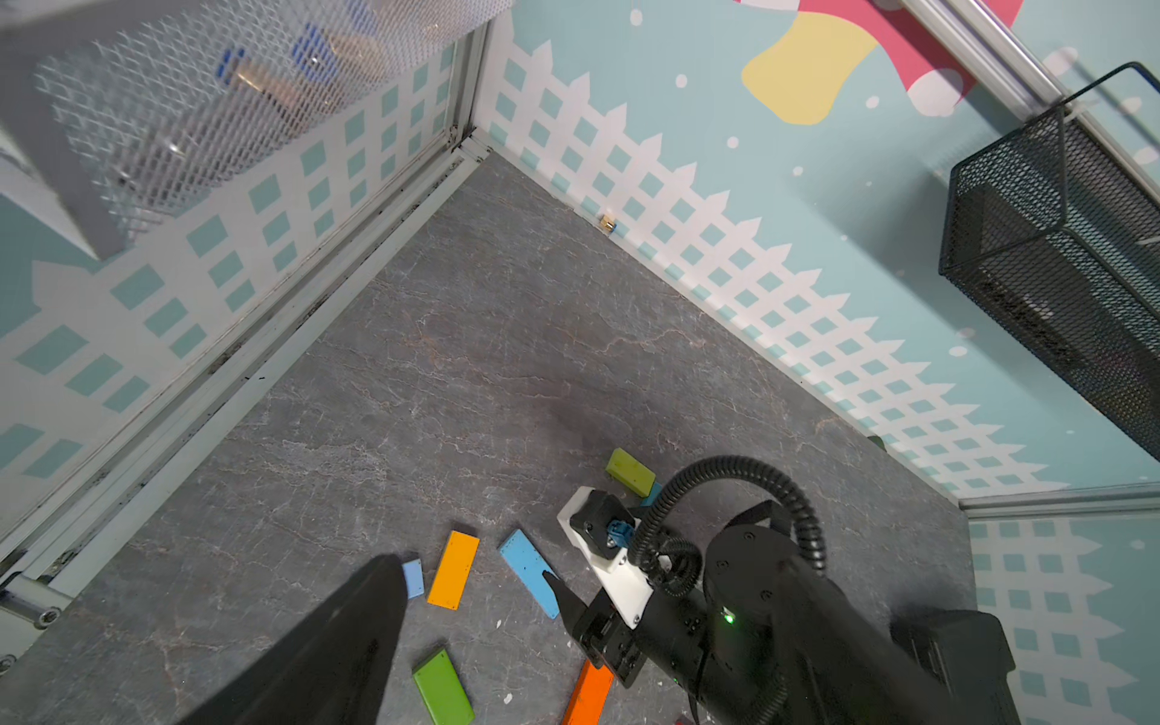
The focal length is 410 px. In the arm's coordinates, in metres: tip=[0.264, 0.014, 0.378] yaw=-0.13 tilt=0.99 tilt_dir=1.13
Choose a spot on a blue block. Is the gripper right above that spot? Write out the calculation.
Blue block: at (517, 550)
Spot straight below the gripper: (425, 566)
Error right in the picture ≈ 0.087 m
Error up in the picture ≈ 0.014 m
Picture right, in the arm's axes = (cos(yaw), sin(yaw)) = (cos(-0.13), sin(-0.13)) = (0.992, -0.130)
Picture up, in the arm's axes = (-sin(yaw), cos(yaw)) = (0.130, 0.992)
Move = error right × picture right + error up × picture up = 0.087 × (0.992, -0.130) + 0.014 × (0.130, 0.992) = (0.088, 0.003) m
Goal = tip + move = (0.264, 0.014) + (0.088, 0.003) = (0.352, 0.017) m
Length of the move = √(0.088² + 0.003²) = 0.088 m
Lined up (within 0.02 m)? 0.088 ≥ 0.02, so no
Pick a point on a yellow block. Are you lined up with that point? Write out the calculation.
Yellow block: at (457, 560)
Spot straight below the gripper: (425, 566)
Error right in the picture ≈ 0.027 m
Error up in the picture ≈ 0.005 m
Picture right, in the arm's axes = (cos(yaw), sin(yaw)) = (cos(-0.13), sin(-0.13)) = (0.992, -0.130)
Picture up, in the arm's axes = (-sin(yaw), cos(yaw)) = (0.130, 0.992)
Move = error right × picture right + error up × picture up = 0.027 × (0.992, -0.130) + 0.005 × (0.130, 0.992) = (0.027, 0.001) m
Goal = tip + move = (0.264, 0.014) + (0.027, 0.001) = (0.291, 0.015) m
Length of the move = √(0.027² + 0.001²) = 0.027 m
Lined up (within 0.02 m)? 0.027 ≥ 0.02, so no
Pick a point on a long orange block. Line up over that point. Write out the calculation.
Long orange block: at (589, 686)
Spot straight below the gripper: (425, 566)
Error right in the picture ≈ 0.170 m
Error up in the picture ≈ -0.101 m
Picture right, in the arm's axes = (cos(yaw), sin(yaw)) = (cos(-0.13), sin(-0.13)) = (0.992, -0.130)
Picture up, in the arm's axes = (-sin(yaw), cos(yaw)) = (0.130, 0.992)
Move = error right × picture right + error up × picture up = 0.170 × (0.992, -0.130) + (-0.101) × (0.130, 0.992) = (0.156, -0.122) m
Goal = tip + move = (0.264, 0.014) + (0.156, -0.122) = (0.420, -0.108) m
Length of the move = √(0.156² + (-0.122)²) = 0.198 m
Lined up before moving (within 0.02 m)? 0.198 ≥ 0.02, so no
